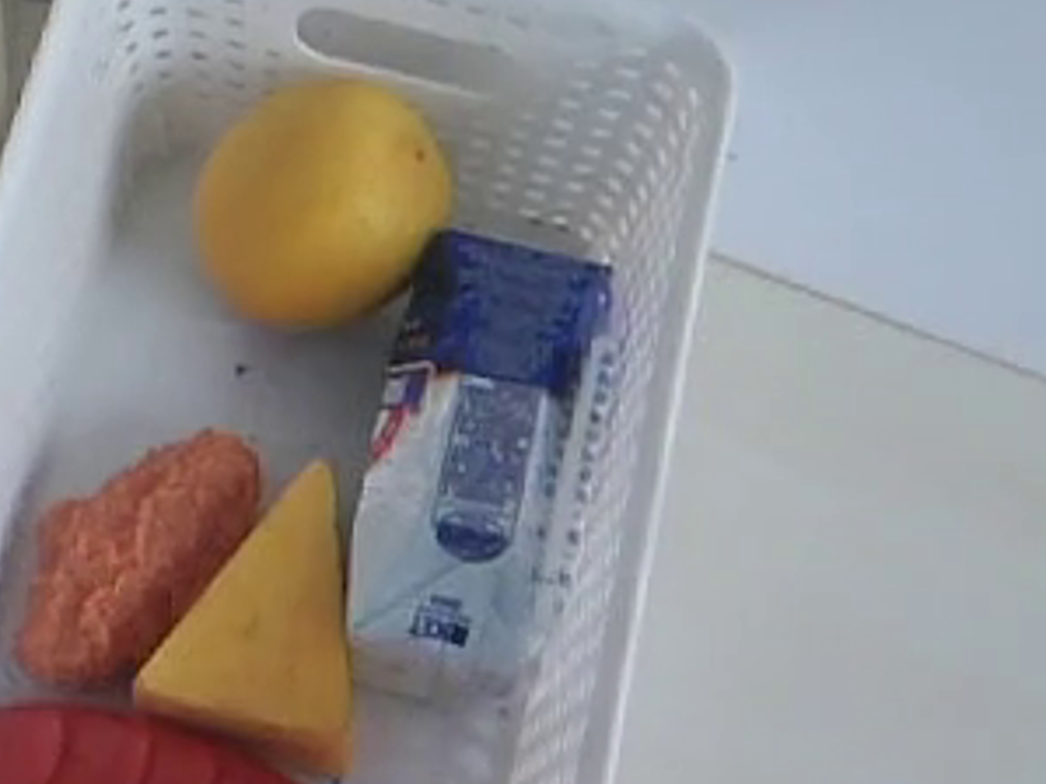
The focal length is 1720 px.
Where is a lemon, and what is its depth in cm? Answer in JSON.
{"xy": [320, 197], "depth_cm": 39.4}
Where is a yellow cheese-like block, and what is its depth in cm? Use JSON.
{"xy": [250, 663], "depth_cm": 37.8}
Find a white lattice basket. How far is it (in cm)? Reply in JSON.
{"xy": [578, 103], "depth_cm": 40.6}
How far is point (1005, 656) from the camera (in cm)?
43.1
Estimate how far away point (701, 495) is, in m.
0.441
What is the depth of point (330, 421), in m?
0.431
